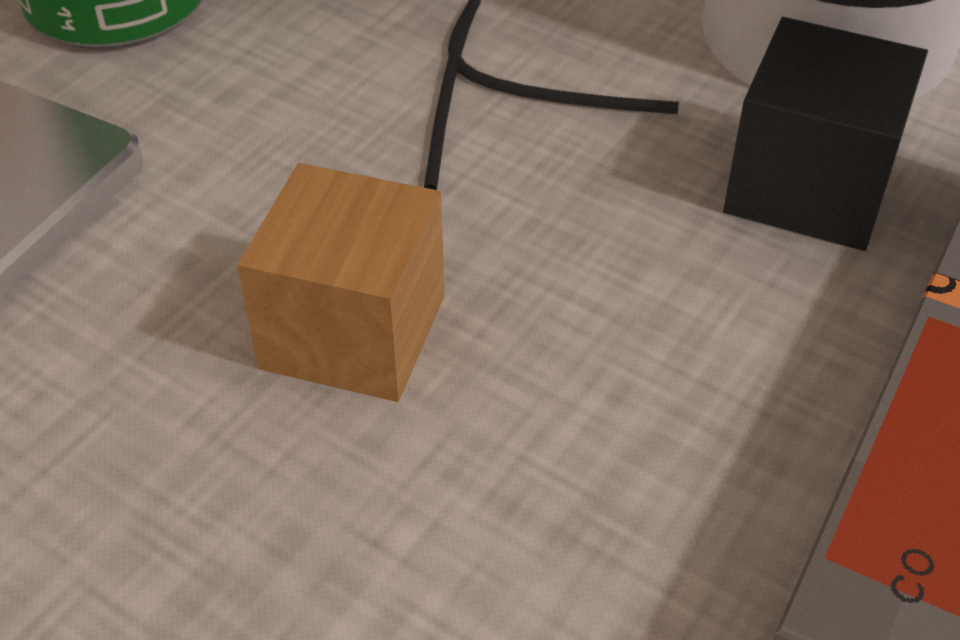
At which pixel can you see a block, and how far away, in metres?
(822, 131), 0.359 metres

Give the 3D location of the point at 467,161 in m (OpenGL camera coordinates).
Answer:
(-0.004, 0.050, -0.411)

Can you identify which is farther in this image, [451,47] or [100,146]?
[451,47]

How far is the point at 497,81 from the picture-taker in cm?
43.2

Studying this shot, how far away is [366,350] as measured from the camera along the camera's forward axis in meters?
0.333

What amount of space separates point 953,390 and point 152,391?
0.671 ft

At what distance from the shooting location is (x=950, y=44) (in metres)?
0.423

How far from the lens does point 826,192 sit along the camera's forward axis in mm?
373

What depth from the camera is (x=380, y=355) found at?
13.10 inches

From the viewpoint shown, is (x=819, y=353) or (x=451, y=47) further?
(x=451, y=47)

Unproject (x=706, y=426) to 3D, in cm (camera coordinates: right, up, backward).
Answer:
(6.0, -2.8, -34.0)

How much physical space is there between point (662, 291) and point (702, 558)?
89 millimetres

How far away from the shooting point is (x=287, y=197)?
1.115ft

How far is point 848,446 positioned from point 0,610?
214 millimetres

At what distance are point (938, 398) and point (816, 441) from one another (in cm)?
4.2

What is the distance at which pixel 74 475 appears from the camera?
33.0cm

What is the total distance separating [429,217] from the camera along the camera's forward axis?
13.20 inches

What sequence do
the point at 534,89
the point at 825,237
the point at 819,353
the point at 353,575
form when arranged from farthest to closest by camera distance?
the point at 534,89, the point at 825,237, the point at 819,353, the point at 353,575
